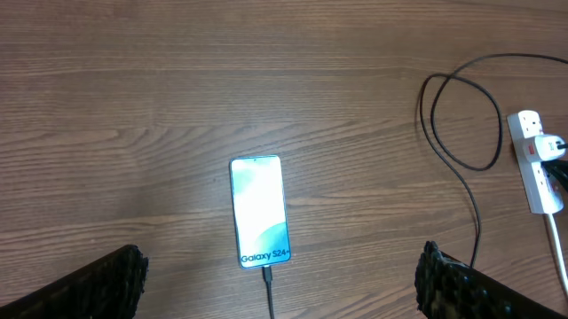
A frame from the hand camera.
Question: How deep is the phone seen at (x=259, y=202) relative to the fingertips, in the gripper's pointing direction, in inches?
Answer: 11.1 inches

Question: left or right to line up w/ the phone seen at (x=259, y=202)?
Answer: left

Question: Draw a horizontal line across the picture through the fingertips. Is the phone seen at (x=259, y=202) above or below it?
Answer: above

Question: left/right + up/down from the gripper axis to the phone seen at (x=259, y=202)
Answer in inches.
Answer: left 1.5 inches, down 6.7 inches

